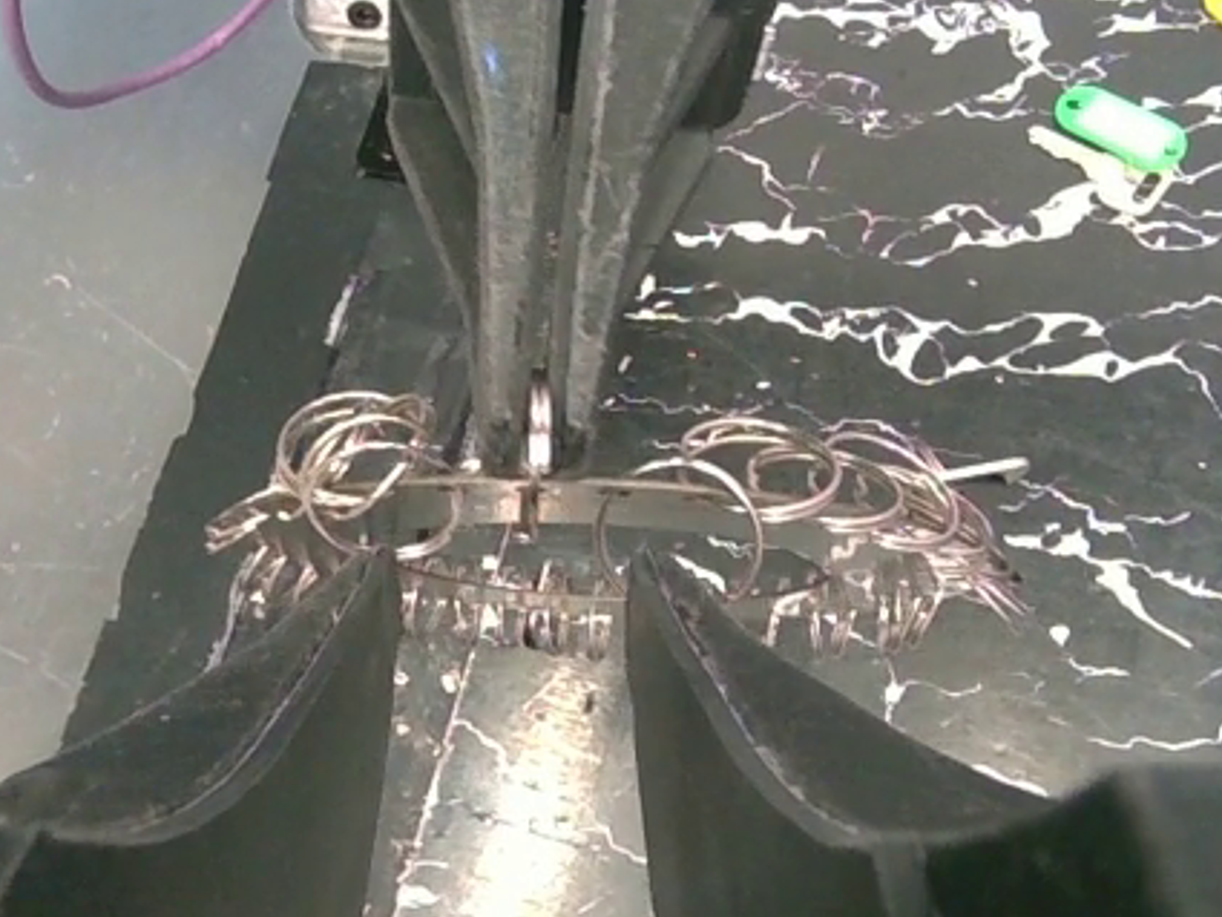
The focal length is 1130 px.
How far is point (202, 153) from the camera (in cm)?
53.0
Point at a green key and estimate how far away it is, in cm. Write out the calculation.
Position in the image: (1091, 113)
Endpoints: (1060, 98), (1180, 158)
Apparent size = sqrt((1180 - 1060)^2 + (158 - 98)^2) = 134 px
Real size: about 4.9 cm
Depth = focal length * real size / apparent size = 1130 * 4.9 / 134 = 41.3 cm
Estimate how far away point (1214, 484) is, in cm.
37.8
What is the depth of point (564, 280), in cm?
14.0
